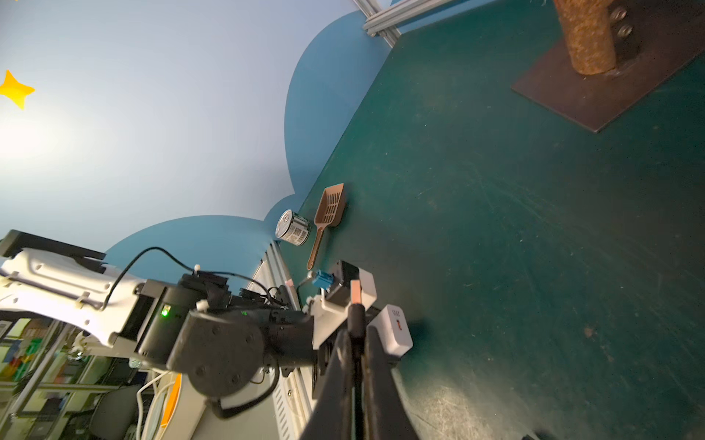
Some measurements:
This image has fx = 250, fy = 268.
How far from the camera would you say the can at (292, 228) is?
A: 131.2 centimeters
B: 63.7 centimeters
B
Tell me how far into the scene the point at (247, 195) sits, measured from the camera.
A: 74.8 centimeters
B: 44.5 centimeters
A
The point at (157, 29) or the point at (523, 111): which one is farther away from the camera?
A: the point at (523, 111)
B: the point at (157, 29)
B
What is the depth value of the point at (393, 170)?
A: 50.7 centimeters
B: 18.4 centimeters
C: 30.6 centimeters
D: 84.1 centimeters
A
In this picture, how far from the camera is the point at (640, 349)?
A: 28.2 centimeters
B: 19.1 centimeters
B
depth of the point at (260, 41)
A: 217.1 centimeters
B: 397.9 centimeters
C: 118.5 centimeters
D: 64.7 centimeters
D
